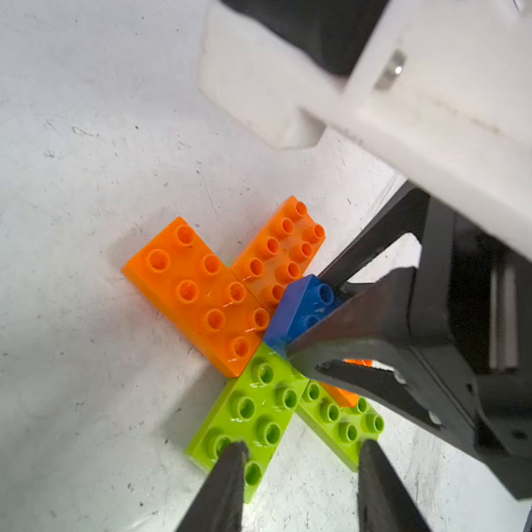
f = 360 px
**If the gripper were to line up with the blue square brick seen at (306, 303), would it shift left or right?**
Right

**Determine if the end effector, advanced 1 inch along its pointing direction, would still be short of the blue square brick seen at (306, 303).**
Yes

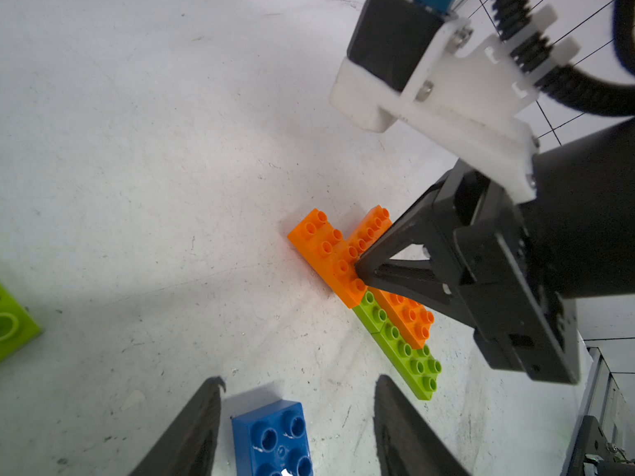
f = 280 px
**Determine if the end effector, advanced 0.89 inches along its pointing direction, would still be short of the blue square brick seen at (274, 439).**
No

